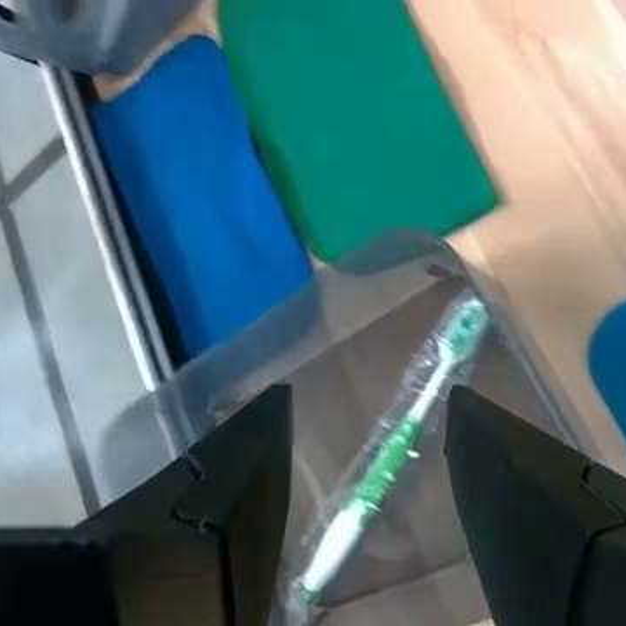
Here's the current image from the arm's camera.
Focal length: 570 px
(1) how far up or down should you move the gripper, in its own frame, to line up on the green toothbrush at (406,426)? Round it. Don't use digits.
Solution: nine centimetres down
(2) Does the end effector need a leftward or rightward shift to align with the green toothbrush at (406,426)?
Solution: right
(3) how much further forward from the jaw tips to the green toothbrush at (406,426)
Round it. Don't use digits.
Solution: fourteen centimetres
